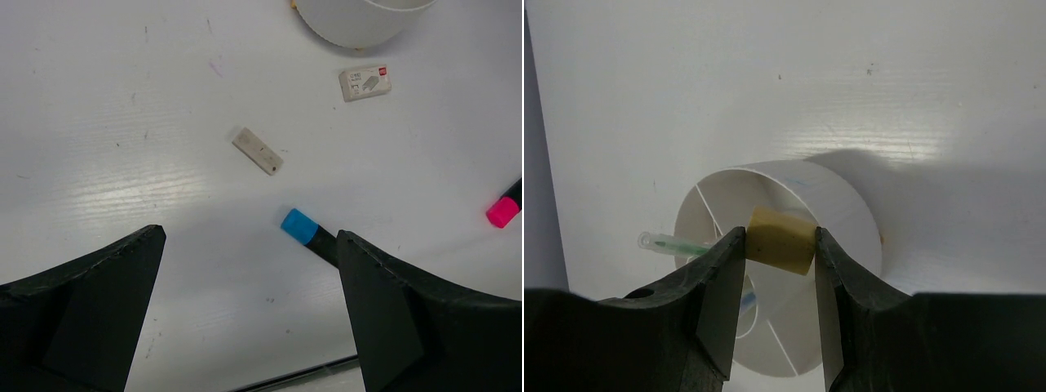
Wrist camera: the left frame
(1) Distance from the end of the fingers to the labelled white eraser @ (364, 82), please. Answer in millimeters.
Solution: The gap is 278 mm.
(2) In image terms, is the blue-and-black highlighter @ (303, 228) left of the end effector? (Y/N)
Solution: N
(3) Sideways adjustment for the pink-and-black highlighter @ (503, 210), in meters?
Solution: My estimate is 0.306 m right.
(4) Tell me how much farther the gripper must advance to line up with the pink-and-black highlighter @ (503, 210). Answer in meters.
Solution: Roughly 0.160 m ahead of the tips.
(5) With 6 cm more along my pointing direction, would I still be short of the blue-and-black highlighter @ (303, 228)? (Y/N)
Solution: Y
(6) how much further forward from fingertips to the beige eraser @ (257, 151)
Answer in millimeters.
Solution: Something like 170 mm.
